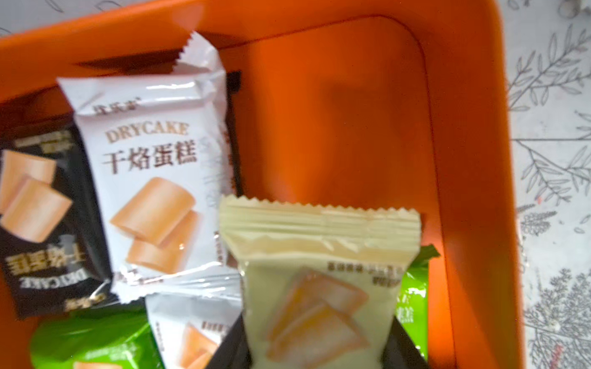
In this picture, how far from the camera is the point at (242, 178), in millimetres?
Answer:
130 mm
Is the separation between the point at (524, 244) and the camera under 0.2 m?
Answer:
yes
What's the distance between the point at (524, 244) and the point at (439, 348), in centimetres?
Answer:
6.3 cm
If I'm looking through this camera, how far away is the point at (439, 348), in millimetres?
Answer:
141 mm
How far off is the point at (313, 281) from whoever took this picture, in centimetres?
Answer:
7.7 cm
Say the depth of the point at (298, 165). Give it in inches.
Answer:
5.0 in
